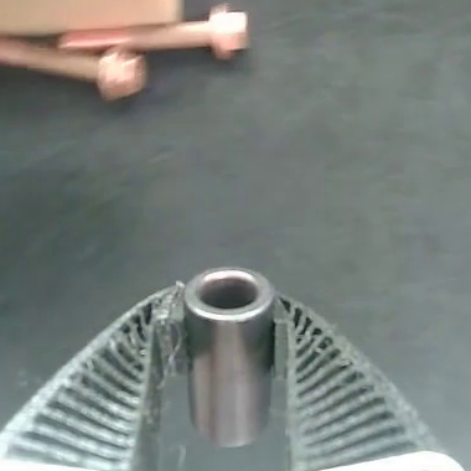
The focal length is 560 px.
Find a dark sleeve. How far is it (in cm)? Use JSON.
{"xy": [229, 363], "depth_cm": 12.0}
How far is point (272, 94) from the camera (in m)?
0.236
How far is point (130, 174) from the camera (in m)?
0.236
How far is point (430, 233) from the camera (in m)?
0.222
